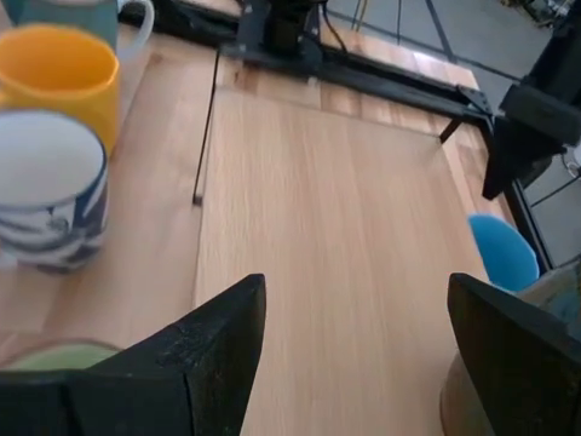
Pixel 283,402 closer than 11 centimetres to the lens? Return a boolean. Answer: False
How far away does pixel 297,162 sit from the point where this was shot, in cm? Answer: Roughly 27.6 centimetres.
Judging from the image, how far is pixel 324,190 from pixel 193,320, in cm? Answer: Just about 20.1 centimetres.
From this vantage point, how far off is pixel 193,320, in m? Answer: The depth is 0.077 metres.
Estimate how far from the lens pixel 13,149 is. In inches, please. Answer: About 11.0 inches.
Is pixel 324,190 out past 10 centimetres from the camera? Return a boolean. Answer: True
